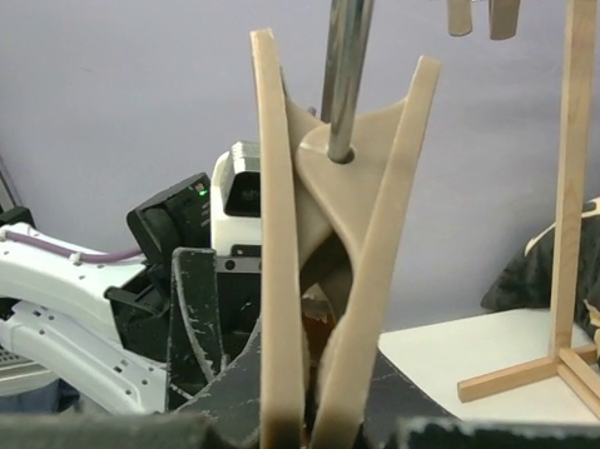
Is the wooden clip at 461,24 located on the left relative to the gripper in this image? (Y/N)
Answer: N
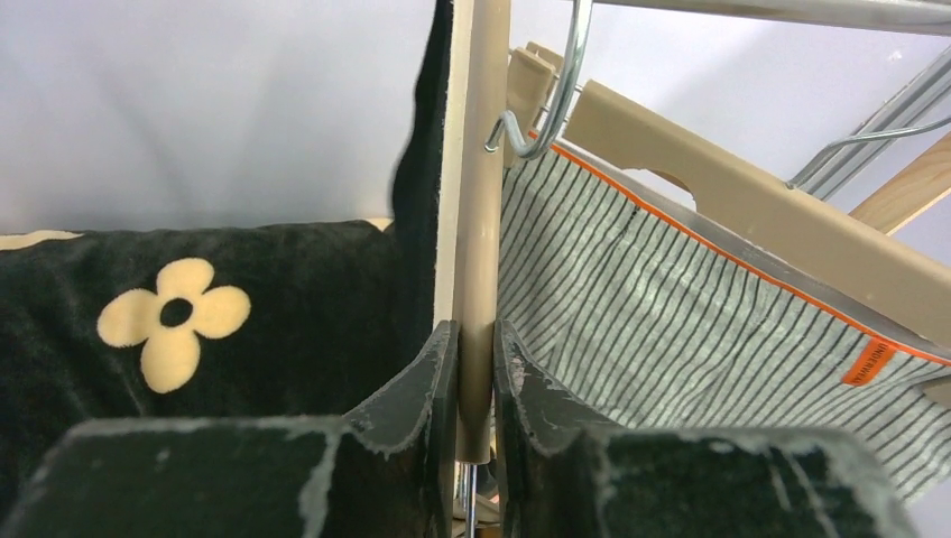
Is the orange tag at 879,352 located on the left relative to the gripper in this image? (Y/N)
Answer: N
